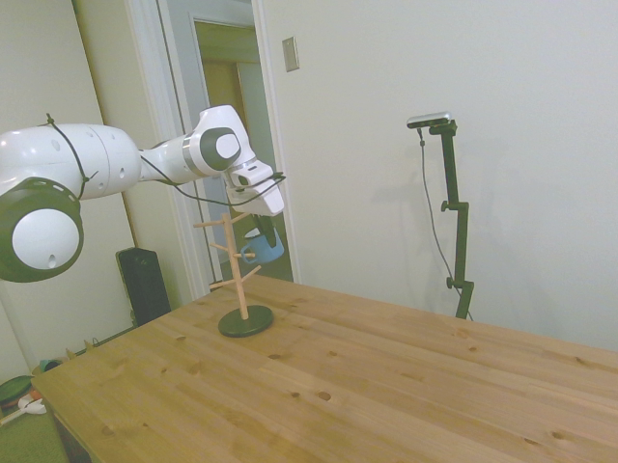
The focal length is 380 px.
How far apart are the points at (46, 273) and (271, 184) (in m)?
0.47
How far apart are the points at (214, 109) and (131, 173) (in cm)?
28.0
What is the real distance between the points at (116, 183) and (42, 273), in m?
0.18
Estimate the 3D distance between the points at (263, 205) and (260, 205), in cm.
1.4
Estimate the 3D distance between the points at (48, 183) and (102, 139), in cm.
11.1
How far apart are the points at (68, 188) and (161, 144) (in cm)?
32.3
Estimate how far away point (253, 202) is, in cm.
87.3
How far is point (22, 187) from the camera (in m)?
0.43
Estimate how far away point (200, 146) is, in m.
0.73
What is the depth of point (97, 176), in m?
0.53
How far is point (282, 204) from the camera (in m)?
0.83
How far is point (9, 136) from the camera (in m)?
0.46
